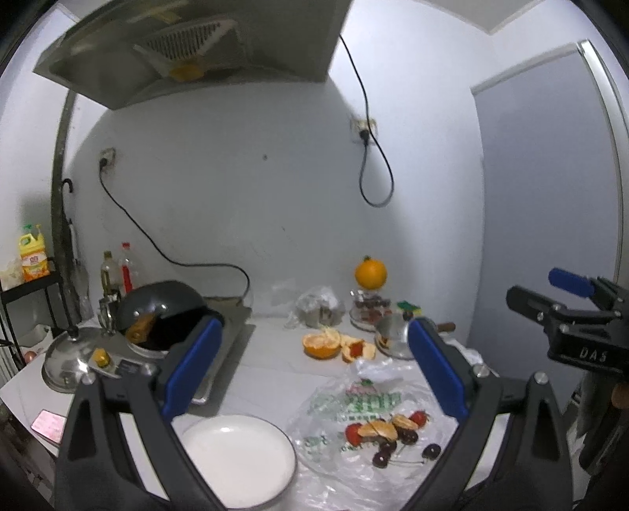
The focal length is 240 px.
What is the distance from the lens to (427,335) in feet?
0.317

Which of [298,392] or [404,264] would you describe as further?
[404,264]

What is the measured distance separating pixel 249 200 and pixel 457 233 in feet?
2.614

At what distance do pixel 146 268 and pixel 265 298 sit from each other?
0.468 m

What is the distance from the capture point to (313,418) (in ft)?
1.066

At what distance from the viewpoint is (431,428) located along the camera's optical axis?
0.973ft

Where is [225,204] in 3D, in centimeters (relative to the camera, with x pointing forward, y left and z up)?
(74.2, 28.6, 16.2)

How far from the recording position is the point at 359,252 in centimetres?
81.1

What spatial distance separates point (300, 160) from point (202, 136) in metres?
0.357

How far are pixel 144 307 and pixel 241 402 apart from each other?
12.91 inches

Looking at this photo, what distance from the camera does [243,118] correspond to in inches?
27.62

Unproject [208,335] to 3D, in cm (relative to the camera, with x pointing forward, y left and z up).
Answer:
(10.0, 4.8, -3.8)

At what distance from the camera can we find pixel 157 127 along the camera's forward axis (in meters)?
0.667

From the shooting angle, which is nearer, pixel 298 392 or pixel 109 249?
pixel 298 392

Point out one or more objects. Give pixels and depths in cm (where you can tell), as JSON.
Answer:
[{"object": "white countertop", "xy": [271, 377], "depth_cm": 48.3}, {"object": "round white ceramic plate", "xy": [236, 456]}]

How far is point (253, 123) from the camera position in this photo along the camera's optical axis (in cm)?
70.8

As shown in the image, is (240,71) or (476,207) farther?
(476,207)

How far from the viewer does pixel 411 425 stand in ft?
0.959
